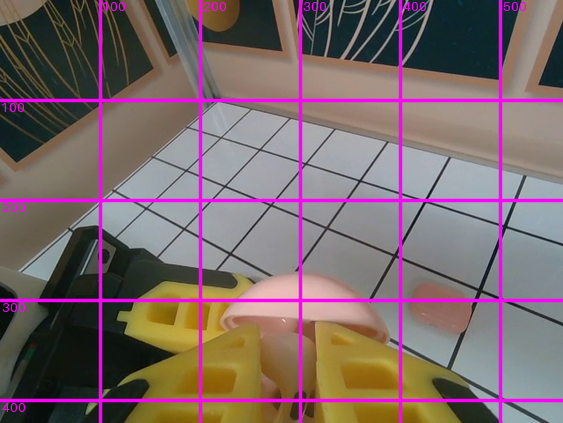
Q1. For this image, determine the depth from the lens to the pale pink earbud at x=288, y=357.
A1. about 9 centimetres

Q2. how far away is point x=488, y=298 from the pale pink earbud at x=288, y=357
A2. about 38 centimetres

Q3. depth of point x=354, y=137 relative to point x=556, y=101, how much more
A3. about 18 centimetres

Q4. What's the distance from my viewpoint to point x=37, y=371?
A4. about 11 centimetres

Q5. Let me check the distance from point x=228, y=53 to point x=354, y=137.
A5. about 33 centimetres

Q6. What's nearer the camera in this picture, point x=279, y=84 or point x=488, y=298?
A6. point x=488, y=298

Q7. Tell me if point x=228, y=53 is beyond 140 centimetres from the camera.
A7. no

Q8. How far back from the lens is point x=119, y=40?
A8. about 63 centimetres

